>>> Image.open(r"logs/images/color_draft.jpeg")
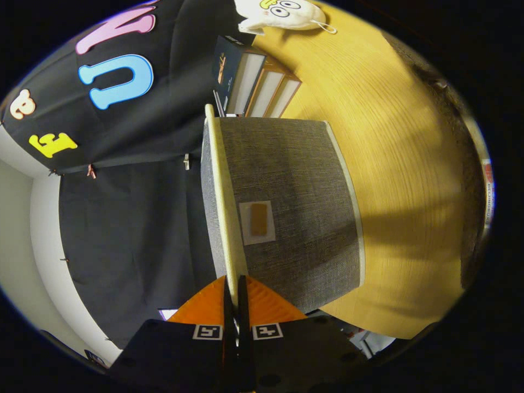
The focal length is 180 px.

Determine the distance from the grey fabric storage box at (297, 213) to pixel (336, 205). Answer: Around 5.5 cm.
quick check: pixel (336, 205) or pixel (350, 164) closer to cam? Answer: Pixel (336, 205).
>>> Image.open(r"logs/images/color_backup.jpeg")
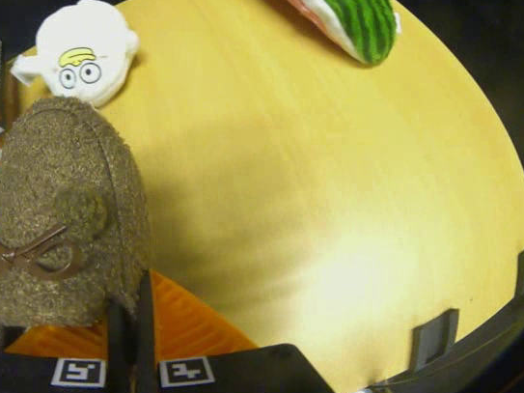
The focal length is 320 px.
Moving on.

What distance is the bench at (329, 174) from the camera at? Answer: Around 33.7 cm.
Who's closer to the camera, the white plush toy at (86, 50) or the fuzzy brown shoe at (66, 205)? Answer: The fuzzy brown shoe.
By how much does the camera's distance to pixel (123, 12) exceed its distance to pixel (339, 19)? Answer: Around 18.7 cm.
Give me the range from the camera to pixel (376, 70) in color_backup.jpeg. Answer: Around 37.0 cm.
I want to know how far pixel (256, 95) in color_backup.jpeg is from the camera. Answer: Around 38.8 cm.
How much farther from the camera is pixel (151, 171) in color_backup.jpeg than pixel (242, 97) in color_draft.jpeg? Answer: 10.2 cm.
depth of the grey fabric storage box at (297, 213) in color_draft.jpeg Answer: Around 16.8 cm.
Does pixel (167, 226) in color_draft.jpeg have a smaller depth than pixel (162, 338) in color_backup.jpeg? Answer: No.
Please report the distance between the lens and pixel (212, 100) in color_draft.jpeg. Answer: Around 68.0 cm.
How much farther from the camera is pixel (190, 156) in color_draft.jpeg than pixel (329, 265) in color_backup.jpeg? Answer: 74.3 cm.
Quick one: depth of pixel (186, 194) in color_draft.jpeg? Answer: Around 99.1 cm.
